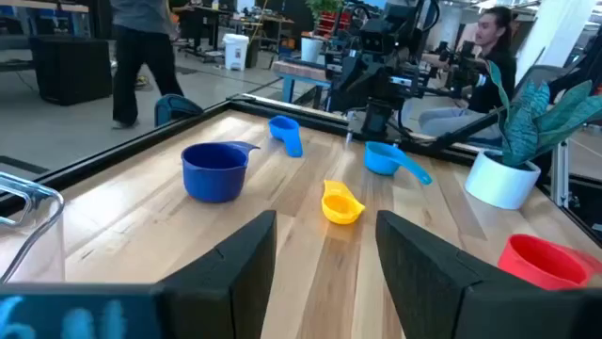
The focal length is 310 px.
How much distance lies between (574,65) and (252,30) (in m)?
5.517

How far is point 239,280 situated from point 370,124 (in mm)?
681

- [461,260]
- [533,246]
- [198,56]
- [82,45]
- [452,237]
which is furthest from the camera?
[198,56]

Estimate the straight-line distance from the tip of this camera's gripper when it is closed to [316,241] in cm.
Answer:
26.3

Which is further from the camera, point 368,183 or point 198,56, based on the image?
point 198,56

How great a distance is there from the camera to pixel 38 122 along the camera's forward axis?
2.481 metres

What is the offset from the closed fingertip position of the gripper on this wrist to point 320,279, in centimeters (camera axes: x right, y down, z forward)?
(0.8, 9.1, 20.2)

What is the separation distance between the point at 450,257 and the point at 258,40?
5.981 metres

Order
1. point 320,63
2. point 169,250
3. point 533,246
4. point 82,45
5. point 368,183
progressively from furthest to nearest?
point 82,45, point 320,63, point 368,183, point 533,246, point 169,250

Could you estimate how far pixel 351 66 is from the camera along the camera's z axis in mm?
544

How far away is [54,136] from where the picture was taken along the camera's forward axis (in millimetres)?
2328

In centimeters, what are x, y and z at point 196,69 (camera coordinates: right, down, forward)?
(-175.9, -169.1, 499.2)

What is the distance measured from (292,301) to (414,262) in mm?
228

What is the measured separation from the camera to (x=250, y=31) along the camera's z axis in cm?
540.0

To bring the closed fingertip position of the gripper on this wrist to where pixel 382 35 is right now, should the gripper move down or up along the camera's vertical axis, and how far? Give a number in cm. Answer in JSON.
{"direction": "up", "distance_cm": 25.1}

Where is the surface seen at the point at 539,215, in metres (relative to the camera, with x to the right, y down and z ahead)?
(0.418, 0.076, 0.532)

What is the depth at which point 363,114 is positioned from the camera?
2.611 ft

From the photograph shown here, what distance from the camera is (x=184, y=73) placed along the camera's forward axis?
4.608 meters

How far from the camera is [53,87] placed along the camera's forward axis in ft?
9.314

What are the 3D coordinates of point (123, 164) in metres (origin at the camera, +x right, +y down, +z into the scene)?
(-0.265, -0.011, 0.447)

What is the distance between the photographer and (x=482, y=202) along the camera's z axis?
1.756ft

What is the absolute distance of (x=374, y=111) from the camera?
2.283ft

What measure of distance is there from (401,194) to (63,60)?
11.281 ft

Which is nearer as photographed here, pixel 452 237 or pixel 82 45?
pixel 452 237

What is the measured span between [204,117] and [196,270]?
2.120ft

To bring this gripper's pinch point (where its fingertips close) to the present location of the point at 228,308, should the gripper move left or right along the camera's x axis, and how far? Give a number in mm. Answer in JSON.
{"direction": "left", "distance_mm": 24}

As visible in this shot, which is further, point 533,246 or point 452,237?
point 452,237
